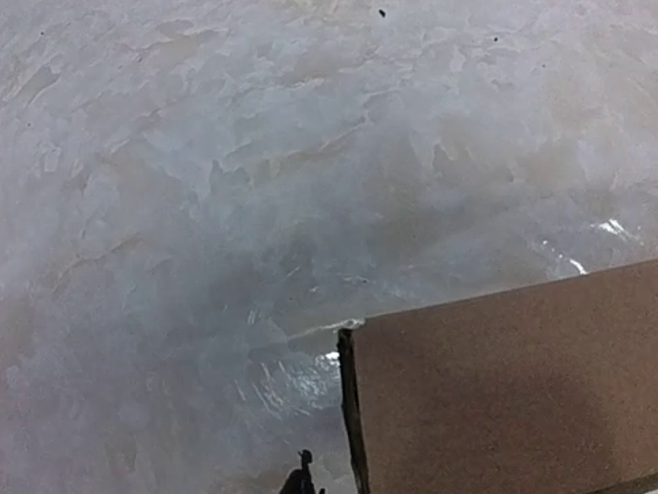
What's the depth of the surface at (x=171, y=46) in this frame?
Approx. 10.7 inches.
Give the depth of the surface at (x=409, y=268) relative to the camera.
Approx. 8.0 inches.
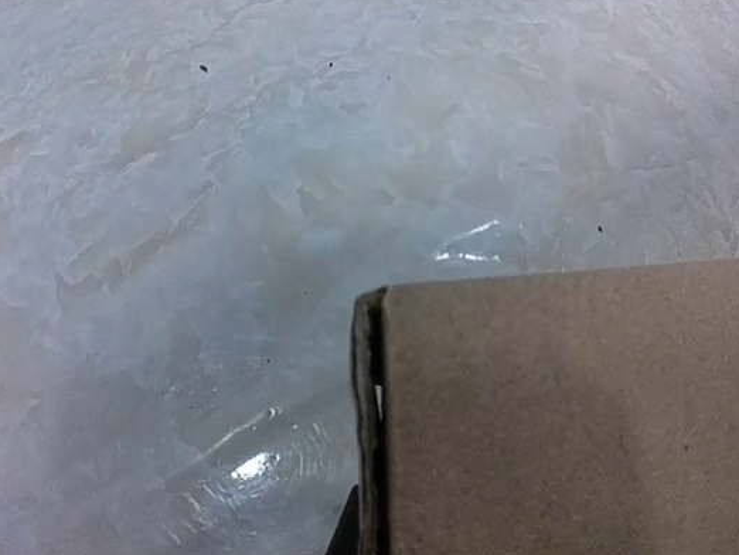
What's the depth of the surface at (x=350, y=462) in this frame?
Approx. 6.4 inches.
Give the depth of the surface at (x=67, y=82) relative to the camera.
Approx. 8.9 inches.
